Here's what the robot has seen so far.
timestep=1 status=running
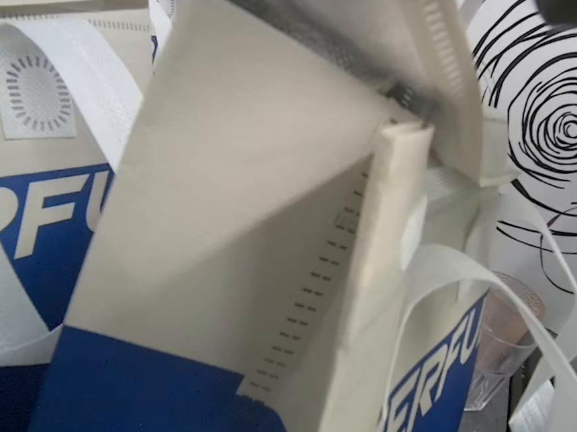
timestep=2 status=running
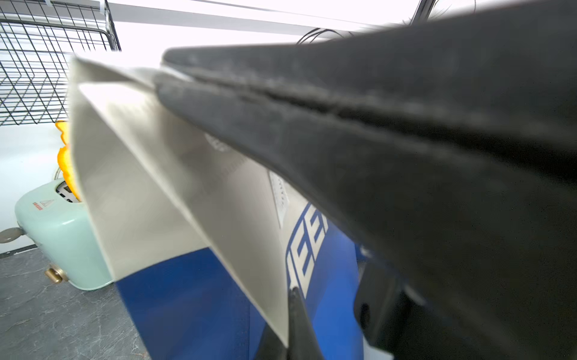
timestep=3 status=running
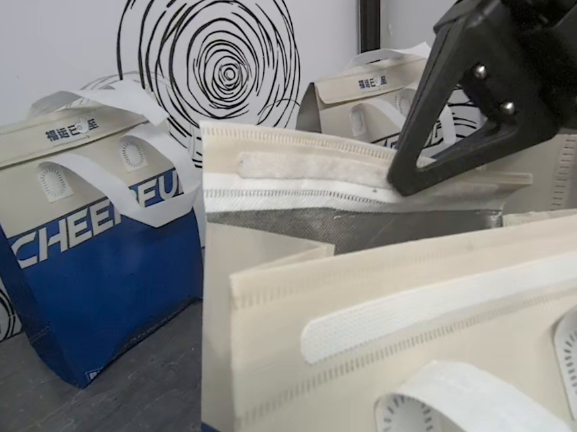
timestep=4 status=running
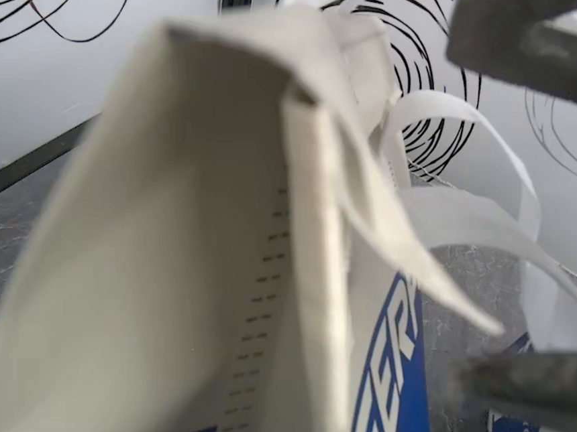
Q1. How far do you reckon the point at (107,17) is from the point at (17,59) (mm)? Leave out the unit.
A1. 104

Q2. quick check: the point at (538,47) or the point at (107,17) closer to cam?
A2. point at (538,47)

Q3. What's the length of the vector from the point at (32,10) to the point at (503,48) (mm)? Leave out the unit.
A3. 467

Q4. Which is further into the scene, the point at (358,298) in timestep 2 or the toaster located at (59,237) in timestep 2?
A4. toaster located at (59,237) in timestep 2

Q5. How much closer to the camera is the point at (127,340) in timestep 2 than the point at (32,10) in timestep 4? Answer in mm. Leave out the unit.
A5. 110

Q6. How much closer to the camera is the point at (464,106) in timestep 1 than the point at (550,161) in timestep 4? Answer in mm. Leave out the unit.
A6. 442

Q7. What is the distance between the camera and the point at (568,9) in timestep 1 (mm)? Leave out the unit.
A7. 90

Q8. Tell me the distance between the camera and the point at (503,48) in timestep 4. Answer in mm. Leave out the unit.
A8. 83

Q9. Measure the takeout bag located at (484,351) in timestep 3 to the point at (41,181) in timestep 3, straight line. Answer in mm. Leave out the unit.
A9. 440

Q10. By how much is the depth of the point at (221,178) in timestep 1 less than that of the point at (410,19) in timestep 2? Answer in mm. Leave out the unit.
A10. 555

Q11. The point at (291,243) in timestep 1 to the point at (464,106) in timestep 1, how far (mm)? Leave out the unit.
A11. 42

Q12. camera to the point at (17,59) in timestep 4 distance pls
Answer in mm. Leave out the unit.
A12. 447

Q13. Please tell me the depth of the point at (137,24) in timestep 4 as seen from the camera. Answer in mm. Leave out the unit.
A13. 546

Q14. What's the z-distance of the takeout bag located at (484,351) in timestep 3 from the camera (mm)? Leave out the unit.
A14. 139

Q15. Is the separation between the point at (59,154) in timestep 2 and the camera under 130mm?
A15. no

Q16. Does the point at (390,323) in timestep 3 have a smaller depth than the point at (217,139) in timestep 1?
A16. no

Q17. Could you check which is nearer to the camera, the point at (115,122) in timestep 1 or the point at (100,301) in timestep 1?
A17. point at (100,301) in timestep 1

